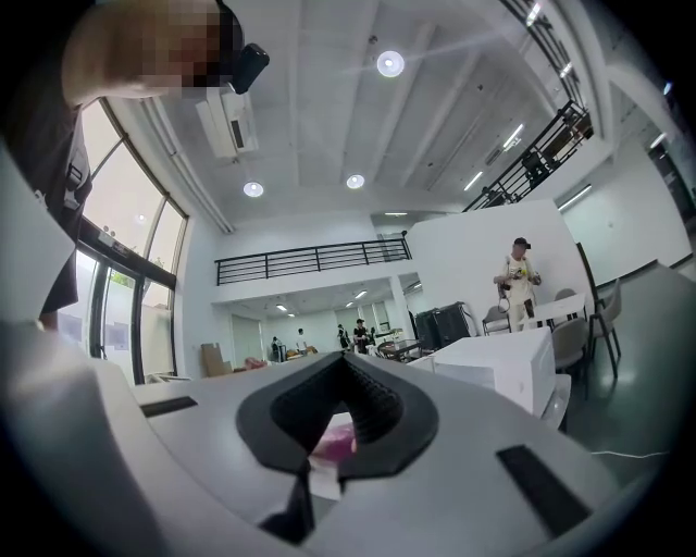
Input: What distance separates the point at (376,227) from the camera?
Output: 19.4 feet
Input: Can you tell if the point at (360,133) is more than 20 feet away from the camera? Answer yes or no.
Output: No
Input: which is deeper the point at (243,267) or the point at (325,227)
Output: The point at (325,227)
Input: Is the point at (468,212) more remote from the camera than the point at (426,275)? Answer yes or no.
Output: No
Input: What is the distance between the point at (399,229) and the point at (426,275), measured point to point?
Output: 7.7 feet
